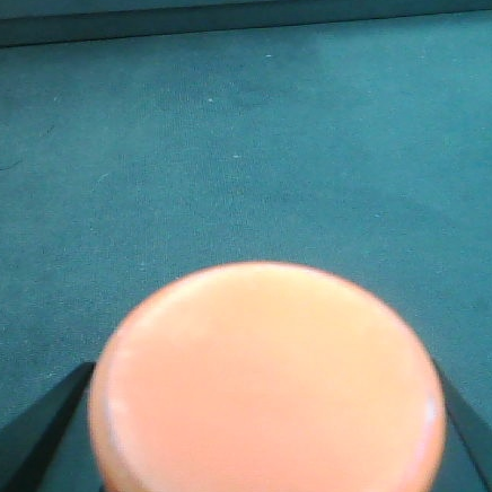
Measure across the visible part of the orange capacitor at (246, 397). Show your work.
Actual size ≈ 5.0 cm
Opposite edges: (89, 397), (444, 397)
Apparent size = 444 − 89 = 355 px
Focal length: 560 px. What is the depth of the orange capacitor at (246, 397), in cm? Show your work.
Distance from the camera = focal length × actual size ÷ apparent size = 560 × 5.0 ÷ 355 = 7.9 cm
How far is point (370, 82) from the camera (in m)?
0.707
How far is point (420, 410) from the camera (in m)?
0.078
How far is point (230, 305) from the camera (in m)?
0.091
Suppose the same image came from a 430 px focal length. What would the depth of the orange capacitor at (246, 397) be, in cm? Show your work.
Distance from the camera = focal length × actual size ÷ apparent size = 430 × 5.0 ÷ 355 = 6.1 cm
